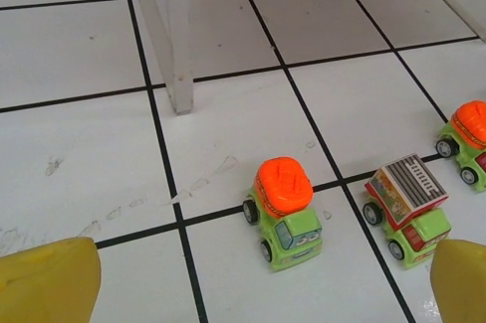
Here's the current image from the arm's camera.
**Looking at the image, is the orange-topped vehicle at (x=473, y=136) situated on the gripper's left or right?**
right

**How far forward of the tool tip is the orange-topped vehicle at (x=473, y=136), along the tool axis? Roughly is fine.**
~14 centimeters

